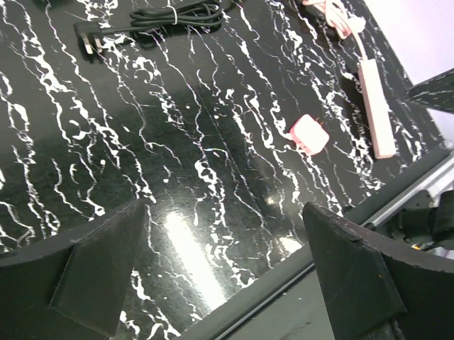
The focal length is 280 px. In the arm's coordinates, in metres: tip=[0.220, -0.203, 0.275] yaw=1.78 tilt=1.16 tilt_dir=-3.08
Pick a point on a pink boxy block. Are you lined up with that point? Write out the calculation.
Pink boxy block: pixel (308, 134)
Going straight down, the gripper lands at: (162, 232)
Error right in the picture ~ 0.239 m
Error up in the picture ~ 0.179 m
Picture right, in the arm's axes = (cos(yaw), sin(yaw)) = (cos(1.78), sin(1.78)) = (-0.208, 0.978)
Picture up, in the arm's axes = (-sin(yaw), cos(yaw)) = (-0.978, -0.208)
Move = error right * picture right + error up * picture up = 0.239 * (-0.208, 0.978) + 0.179 * (-0.978, -0.208) = (-0.225, 0.197) m
New position = tip + move = (0.220, -0.203) + (-0.225, 0.197) = (-0.005, -0.006) m
Length of the move = sqrt((-0.225)**2 + 0.197**2) = 0.299 m
Lined up (within 0.02 m)? 0.299 >= 0.02, so no
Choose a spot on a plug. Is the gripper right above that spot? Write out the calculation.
Plug: pixel (89, 32)
Going straight down, the gripper lands at: (162, 232)
Error right in the picture ~ -0.129 m
Error up in the picture ~ 0.273 m
Picture right, in the arm's axes = (cos(yaw), sin(yaw)) = (cos(1.78), sin(1.78)) = (-0.208, 0.978)
Picture up, in the arm's axes = (-sin(yaw), cos(yaw)) = (-0.978, -0.208)
Move = error right * picture right + error up * picture up = -0.129 * (-0.208, 0.978) + 0.273 * (-0.978, -0.208) = (-0.240, -0.183) m
New position = tip + move = (0.220, -0.203) + (-0.240, -0.183) = (-0.020, -0.386) m
Length of the move = sqrt((-0.240)**2 + (-0.183)**2) = 0.302 m
Lined up (within 0.02 m)? 0.302 >= 0.02, so no
